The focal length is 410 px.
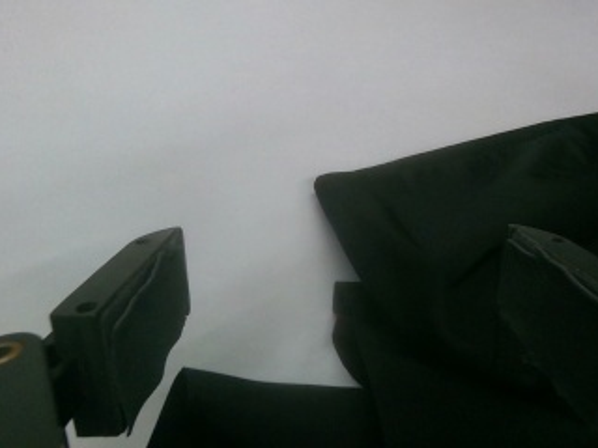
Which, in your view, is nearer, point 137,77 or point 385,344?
point 385,344

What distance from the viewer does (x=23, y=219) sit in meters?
0.147

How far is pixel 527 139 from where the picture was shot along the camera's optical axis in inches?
9.51

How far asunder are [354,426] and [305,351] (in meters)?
0.033

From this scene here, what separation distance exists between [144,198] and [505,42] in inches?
11.72

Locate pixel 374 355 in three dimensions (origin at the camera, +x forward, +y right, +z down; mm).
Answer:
(138, 26, 45)

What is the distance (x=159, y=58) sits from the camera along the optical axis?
21.2cm

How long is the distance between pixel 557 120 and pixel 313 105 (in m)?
0.167

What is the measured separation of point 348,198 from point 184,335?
0.089 meters

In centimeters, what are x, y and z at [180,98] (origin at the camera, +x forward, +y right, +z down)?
(19.9, -5.8, -6.2)

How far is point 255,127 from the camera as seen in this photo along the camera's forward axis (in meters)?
0.198

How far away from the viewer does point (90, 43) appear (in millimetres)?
207

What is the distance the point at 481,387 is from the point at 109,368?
0.123 meters

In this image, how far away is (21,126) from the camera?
0.169m

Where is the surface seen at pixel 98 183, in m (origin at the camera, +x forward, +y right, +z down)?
(0.162, -0.080, -0.016)

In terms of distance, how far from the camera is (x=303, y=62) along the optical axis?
23.8 centimetres

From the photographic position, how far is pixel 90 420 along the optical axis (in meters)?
0.069

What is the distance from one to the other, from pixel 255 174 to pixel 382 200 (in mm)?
60

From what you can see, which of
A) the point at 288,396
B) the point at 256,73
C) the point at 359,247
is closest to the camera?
the point at 288,396

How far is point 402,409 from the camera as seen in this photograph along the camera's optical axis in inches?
4.82

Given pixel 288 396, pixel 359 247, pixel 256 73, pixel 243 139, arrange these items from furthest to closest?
pixel 256 73 → pixel 243 139 → pixel 359 247 → pixel 288 396

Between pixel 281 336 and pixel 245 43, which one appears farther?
pixel 245 43

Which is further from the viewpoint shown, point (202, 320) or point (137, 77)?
point (137, 77)
